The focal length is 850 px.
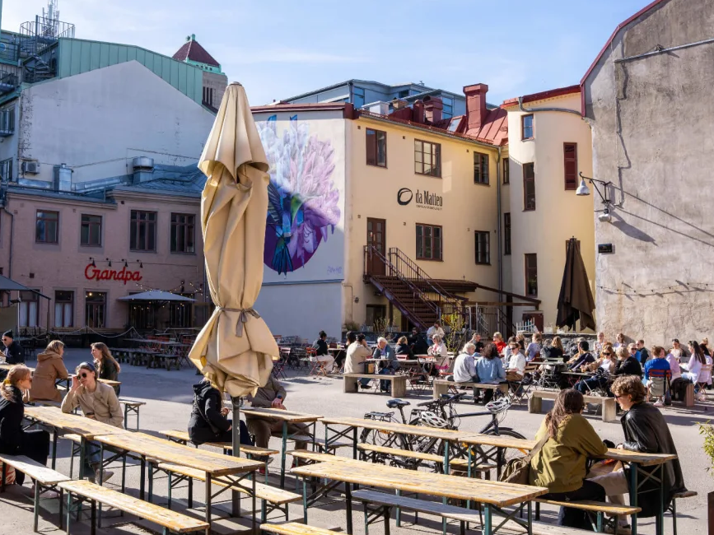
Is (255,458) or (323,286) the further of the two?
(323,286)

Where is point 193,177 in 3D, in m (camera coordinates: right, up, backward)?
(-8.13, 4.49, -42.39)

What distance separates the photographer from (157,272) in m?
38.0

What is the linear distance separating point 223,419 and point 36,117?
35547 millimetres

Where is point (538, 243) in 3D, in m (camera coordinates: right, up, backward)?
(7.43, 1.00, -34.74)

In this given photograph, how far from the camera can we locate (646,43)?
924 inches

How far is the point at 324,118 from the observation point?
33.2 m

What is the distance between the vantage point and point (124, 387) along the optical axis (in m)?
20.5

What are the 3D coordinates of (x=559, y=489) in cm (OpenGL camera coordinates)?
(158, -173, -660)

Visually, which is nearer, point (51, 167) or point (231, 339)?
point (231, 339)

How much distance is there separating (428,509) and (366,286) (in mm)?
26770

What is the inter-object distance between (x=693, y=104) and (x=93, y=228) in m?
25.0

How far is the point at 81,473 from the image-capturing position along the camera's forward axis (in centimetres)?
788

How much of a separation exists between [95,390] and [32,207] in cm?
2743

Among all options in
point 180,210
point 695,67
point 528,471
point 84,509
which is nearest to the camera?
point 528,471

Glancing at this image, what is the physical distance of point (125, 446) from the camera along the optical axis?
7.28m

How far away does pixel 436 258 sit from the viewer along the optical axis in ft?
116

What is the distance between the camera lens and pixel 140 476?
346 inches

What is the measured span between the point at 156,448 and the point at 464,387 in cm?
1130

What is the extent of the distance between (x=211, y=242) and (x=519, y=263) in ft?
96.2

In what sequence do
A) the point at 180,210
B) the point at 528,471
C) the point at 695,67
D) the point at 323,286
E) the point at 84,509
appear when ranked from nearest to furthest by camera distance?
the point at 528,471, the point at 84,509, the point at 695,67, the point at 323,286, the point at 180,210

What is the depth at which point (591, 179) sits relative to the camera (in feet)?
79.0

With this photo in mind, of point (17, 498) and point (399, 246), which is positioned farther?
point (399, 246)
